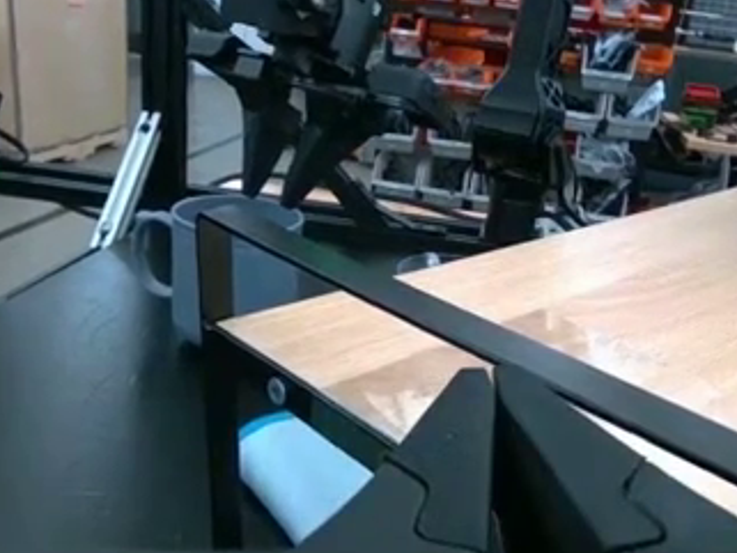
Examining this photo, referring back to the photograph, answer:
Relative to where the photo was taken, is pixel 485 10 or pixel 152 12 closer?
pixel 152 12

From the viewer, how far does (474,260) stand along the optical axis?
11.53 inches

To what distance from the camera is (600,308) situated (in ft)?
0.83

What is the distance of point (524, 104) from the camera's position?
0.67 m

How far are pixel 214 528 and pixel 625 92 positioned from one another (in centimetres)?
217.8

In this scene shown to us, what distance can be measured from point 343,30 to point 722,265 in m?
0.27

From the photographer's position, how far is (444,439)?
7.9cm

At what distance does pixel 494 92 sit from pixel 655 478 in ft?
2.17

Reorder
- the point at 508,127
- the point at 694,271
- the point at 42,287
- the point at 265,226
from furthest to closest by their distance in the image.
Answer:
1. the point at 508,127
2. the point at 42,287
3. the point at 694,271
4. the point at 265,226

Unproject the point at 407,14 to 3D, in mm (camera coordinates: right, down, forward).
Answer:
(125, -811, 2283)

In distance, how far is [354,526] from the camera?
62mm

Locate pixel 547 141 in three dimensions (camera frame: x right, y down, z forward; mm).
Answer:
(167, -126, 678)

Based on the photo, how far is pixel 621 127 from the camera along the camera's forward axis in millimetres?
2195

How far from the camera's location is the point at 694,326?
0.24 meters

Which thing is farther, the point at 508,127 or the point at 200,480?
the point at 508,127

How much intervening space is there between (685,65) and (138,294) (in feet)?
8.28

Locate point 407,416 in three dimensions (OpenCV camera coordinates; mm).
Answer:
(10, 34, 179)

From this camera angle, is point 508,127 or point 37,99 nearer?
point 508,127

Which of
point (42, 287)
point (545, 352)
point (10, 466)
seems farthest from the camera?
point (42, 287)

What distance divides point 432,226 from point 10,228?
2.81 metres

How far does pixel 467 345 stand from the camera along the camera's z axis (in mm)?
138

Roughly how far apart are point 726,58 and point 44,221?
2.84 meters

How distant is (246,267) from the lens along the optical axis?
47.6 centimetres
